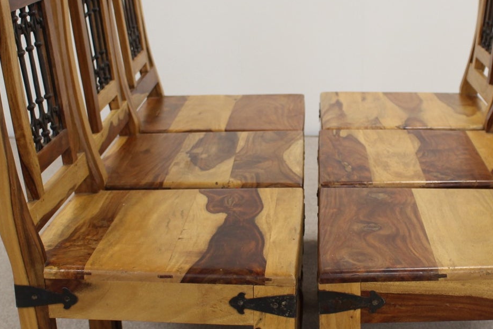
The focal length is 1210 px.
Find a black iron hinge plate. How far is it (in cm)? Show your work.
Position in the image: (266, 304)
Opposite edges: (228, 302), (297, 306)
Apparent size = √((297 − 228)² + (306 − 302)²) = 69 px
Actual size ≈ 11.4 cm
Distance from the camera = focal length × actual size / apparent size = 1210 × 11.4 / 69 = 199.9 cm
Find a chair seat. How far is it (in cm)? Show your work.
Position in the image: (179, 237)
Opposite edges: (43, 239), (302, 232)
Apparent size = √((302 − 43)² + (239 − 232)²) = 259 px
Actual size ≈ 45.4 cm
Distance from the camera = focal length × actual size / apparent size = 1210 × 45.4 / 259 = 212.1 cm
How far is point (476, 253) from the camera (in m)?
2.060
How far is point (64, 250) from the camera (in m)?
2.082
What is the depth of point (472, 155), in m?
2.538
